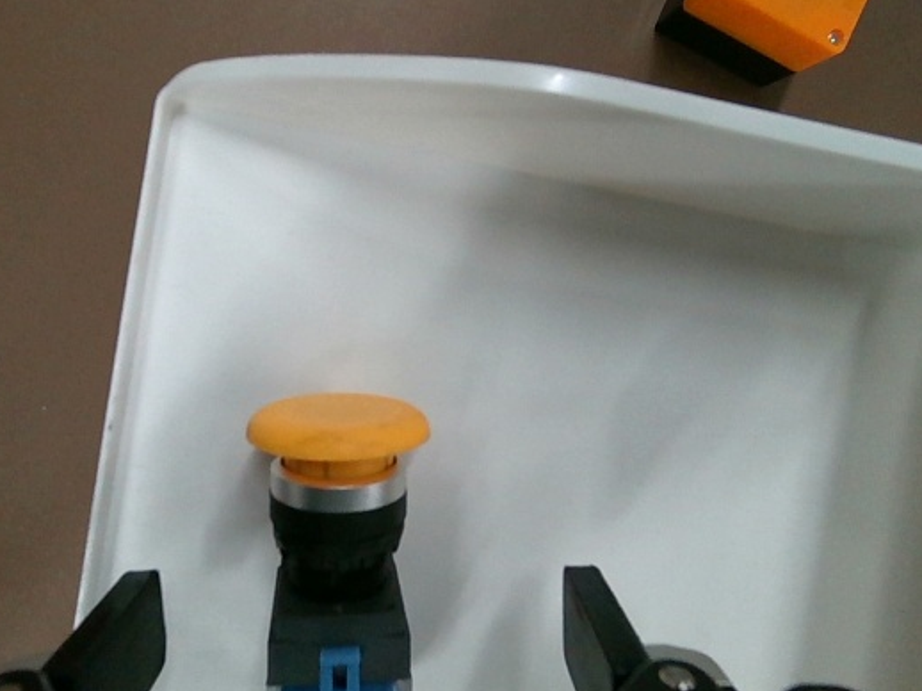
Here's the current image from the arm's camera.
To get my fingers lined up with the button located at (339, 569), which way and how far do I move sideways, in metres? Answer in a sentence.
Lining my fingers up with the button located at (339, 569) takes a sideways move of 0.004 m to the left.

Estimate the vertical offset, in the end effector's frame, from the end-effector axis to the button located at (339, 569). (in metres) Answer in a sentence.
Measured in the wrist cam image, the button located at (339, 569)'s vertical distance from the end effector's aim line is 0.013 m up.

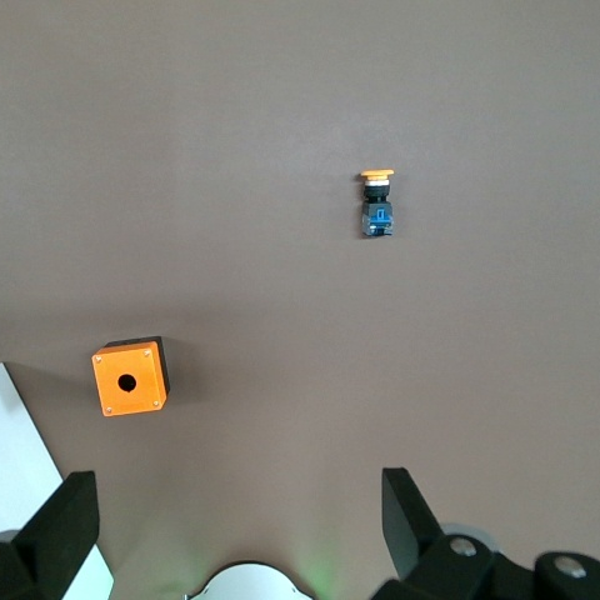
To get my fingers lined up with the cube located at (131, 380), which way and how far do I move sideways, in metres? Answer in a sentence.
Lining my fingers up with the cube located at (131, 380) takes a sideways move of 0.154 m to the left.

